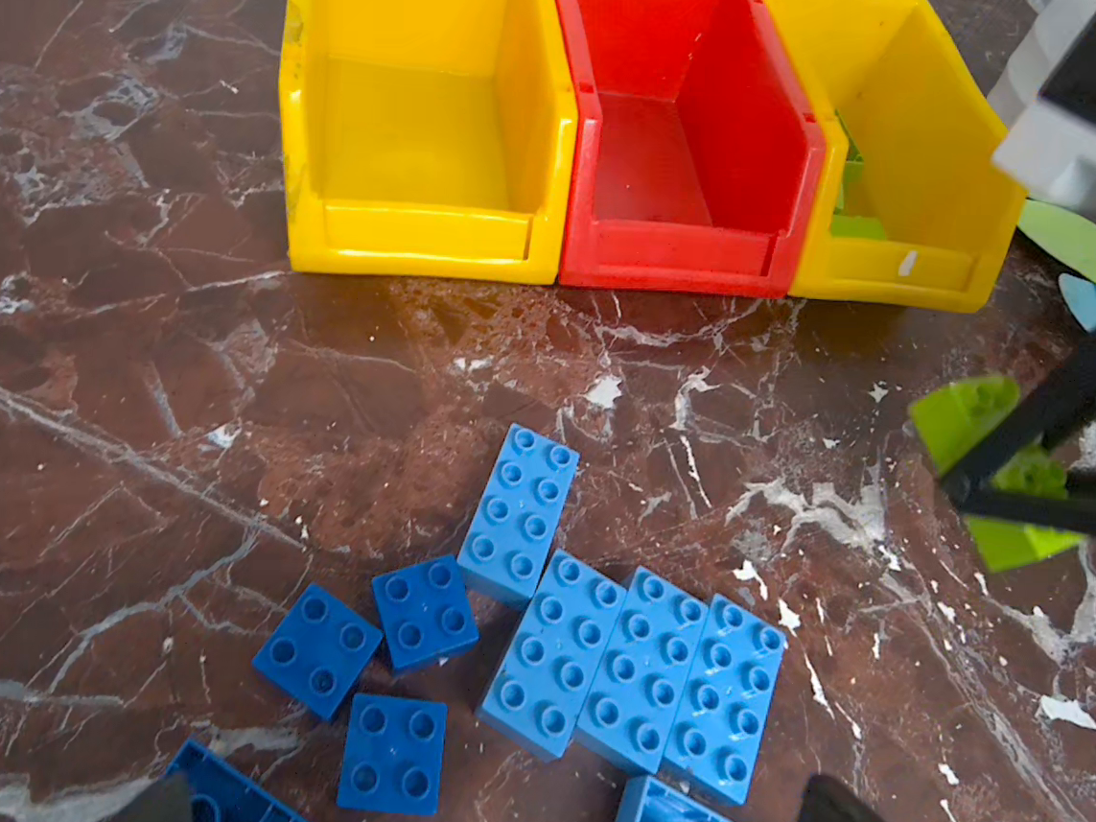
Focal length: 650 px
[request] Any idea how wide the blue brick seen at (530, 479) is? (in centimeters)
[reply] about 3 cm
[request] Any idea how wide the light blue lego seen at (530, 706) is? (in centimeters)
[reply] about 3 cm
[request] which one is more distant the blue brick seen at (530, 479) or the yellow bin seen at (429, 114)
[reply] the yellow bin
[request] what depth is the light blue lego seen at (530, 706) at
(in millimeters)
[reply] about 226 mm
